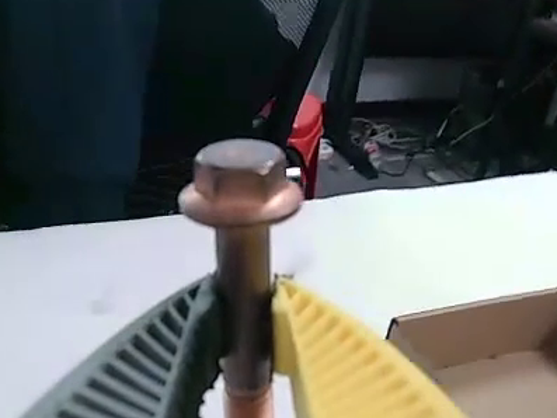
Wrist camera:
**Is the surface at [498, 160] in front of the bolt seen at [243, 191], as seen from the camera?
1: Yes
2: No**
2

**If you stretched a string from the surface at [320, 3] straight to the bolt seen at [243, 191], how long would it be?
1: 70.2 centimetres
2: 48.7 centimetres**
1

**What is the true 3D distance from the surface at [498, 160] to the surface at [302, 404]?
1: 59.8 centimetres
2: 232.5 centimetres
3: 117.9 centimetres**
2

**Find the real distance, not the image one, between the surface at [326, 218] and the surface at [511, 323].
1: 94.9 centimetres
2: 21.3 centimetres
3: 45.0 centimetres**
2

**How far into the scene is the surface at [326, 218], counting from the camera?
1: 62.4 centimetres
2: 89.1 centimetres**
1

**Depth of the surface at [96, 149] from the viewer?
1: 58.6 centimetres
2: 84.1 centimetres**
1

